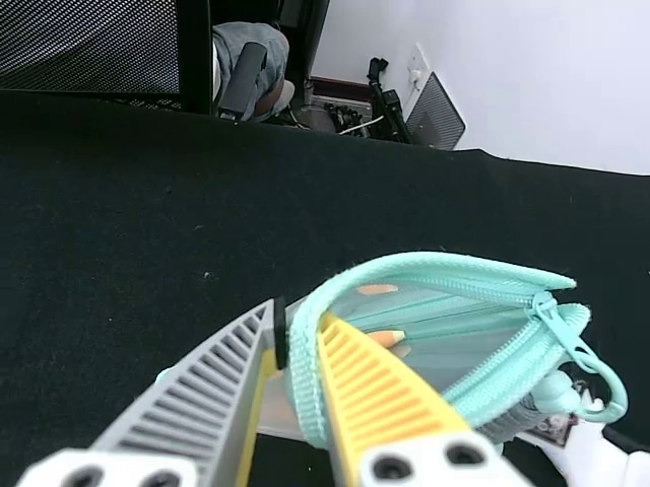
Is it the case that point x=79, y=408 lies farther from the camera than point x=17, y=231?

No.

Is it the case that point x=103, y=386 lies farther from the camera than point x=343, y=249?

No.

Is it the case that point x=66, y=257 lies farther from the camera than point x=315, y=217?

No.

